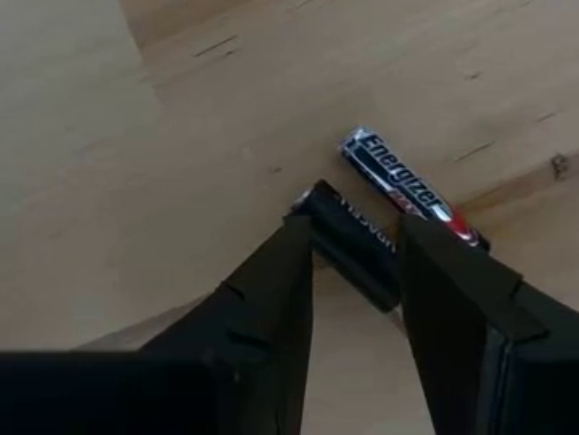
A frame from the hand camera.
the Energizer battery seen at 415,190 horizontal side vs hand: right
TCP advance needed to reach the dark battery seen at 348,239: 1.3 cm
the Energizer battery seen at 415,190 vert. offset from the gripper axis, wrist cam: up by 0.4 cm
